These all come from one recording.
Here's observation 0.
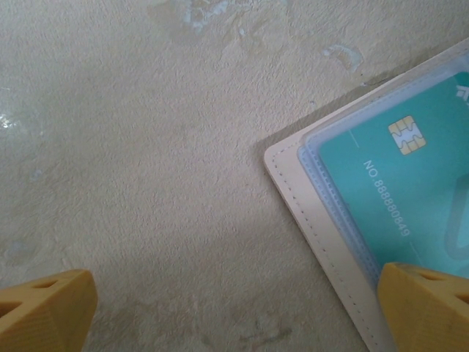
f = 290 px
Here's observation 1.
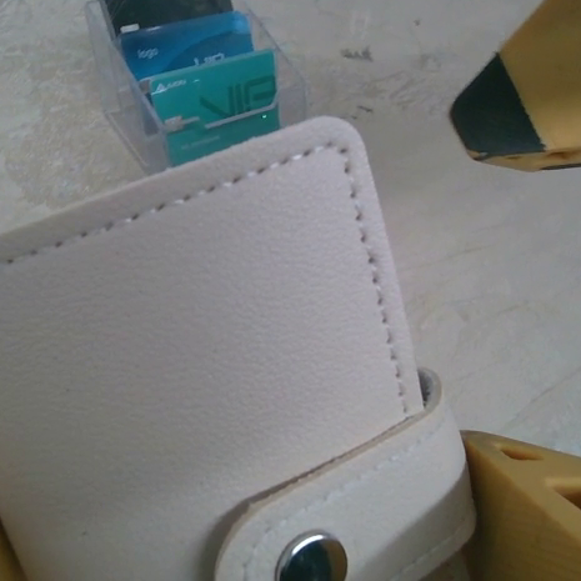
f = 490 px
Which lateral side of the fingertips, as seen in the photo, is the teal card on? left
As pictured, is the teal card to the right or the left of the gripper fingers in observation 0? right
